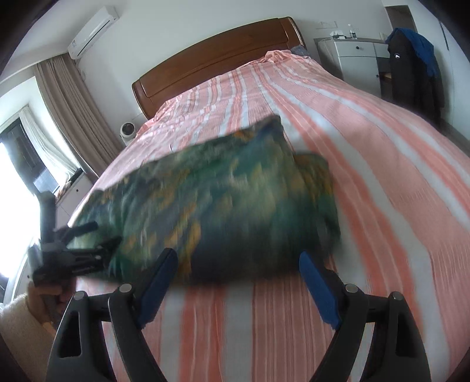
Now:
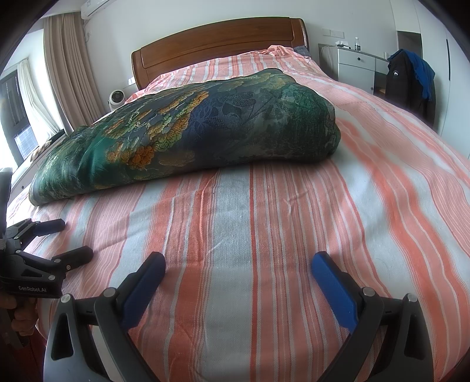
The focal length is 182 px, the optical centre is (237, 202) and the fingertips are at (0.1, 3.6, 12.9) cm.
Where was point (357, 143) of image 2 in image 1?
[363, 220]
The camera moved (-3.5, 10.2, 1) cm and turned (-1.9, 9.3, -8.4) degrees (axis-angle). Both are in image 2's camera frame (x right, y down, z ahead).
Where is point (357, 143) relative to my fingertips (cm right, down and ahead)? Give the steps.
In image 1: (363, 220)
Lens distortion: too large to triangulate
Depth by eye ~ 17.0 cm
Right of the camera ~ 14.0 cm
Down from the camera ~ -6.9 cm
From the fingertips = (right, down, depth) - fingertips = (14.0, -6.9, 17.0) - (0.1, 3.6, 12.9) = (13.9, -10.5, 4.1) cm
Between the fingers? no
